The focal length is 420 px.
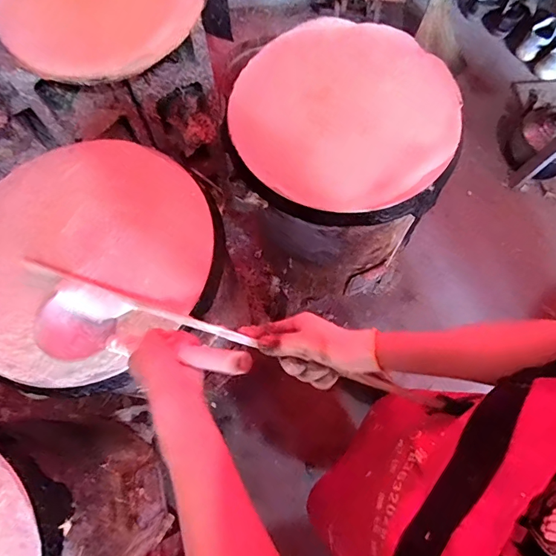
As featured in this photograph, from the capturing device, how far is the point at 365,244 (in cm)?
80.7

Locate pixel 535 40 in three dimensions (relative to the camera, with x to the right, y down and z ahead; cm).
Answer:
(109.1, -100.5, 174.2)

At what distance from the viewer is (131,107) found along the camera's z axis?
3.353 feet

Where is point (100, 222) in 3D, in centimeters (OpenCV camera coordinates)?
(-25.7, -8.1, 63.0)

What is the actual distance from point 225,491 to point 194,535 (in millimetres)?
37

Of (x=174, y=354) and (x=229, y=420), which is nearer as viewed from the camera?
(x=174, y=354)

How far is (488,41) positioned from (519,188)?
2.457ft

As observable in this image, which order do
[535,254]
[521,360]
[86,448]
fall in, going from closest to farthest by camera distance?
[521,360] → [86,448] → [535,254]

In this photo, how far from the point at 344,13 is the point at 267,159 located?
150.1cm

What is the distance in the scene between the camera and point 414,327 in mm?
1416

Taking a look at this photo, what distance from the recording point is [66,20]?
2.688ft

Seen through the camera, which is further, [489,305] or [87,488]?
[489,305]

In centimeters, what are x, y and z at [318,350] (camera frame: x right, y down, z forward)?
(4.6, 8.2, 48.1)

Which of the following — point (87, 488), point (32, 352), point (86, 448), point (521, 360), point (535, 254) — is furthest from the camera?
point (535, 254)

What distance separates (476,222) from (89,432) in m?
1.41

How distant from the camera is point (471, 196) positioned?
1.58 m

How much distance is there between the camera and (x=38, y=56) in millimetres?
783

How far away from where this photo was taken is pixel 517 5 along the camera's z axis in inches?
69.54

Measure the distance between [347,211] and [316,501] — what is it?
1.775ft

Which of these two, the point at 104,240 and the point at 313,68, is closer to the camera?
the point at 104,240

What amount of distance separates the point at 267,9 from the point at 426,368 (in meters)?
1.94

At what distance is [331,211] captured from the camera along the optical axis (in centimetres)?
64.5

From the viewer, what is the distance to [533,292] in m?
1.50
